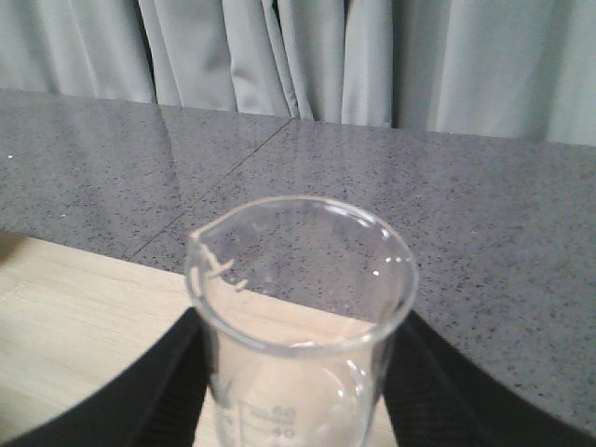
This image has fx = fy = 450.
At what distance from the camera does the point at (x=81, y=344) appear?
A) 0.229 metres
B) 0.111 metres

A

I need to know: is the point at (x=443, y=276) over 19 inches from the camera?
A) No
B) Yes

A

